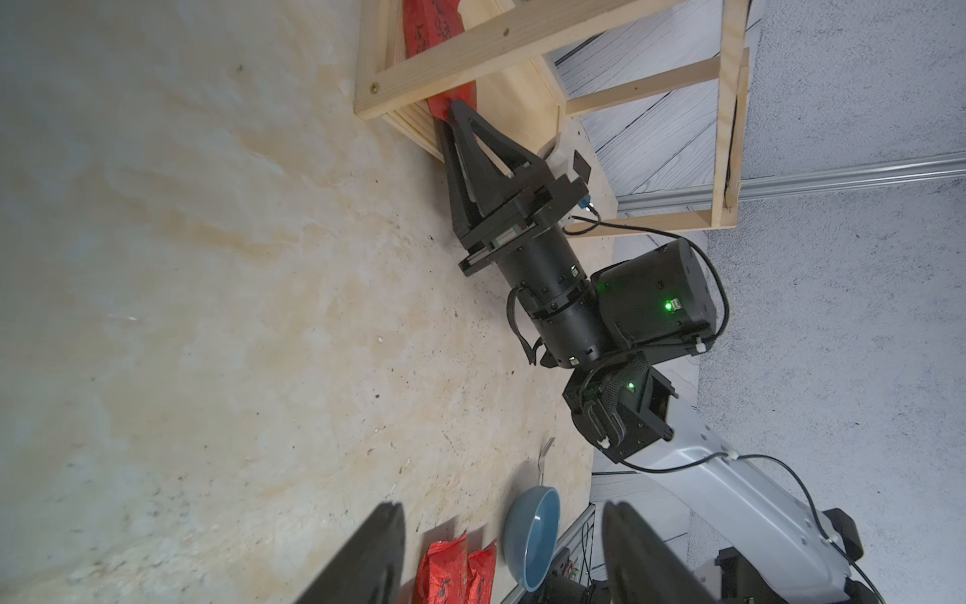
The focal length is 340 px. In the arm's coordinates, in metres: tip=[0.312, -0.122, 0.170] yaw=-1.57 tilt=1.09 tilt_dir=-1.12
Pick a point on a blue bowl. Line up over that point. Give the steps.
Blue bowl: at (531, 523)
Going straight down, the gripper lands at: (231, 414)
Error right in the image ≈ 0.291 m
Error up in the image ≈ -0.206 m
Image right, in the arm's axes = (cos(yaw), sin(yaw)) = (cos(-1.57), sin(-1.57)) = (0.001, -1.000)
Image up, in the arm's axes = (-sin(yaw), cos(yaw)) = (1.000, 0.001)
Move = error right × image right + error up × image up = 0.291 × (0.001, -1.000) + (-0.206) × (1.000, 0.001) = (-0.206, -0.291) m
New position = tip + move = (0.312, -0.122) + (-0.206, -0.291) = (0.106, -0.413) m
Distance to move = √((-0.206)² + (-0.291)²) = 0.357 m
Already lined up (within 0.02 m)? 0.357 ≥ 0.02, so no
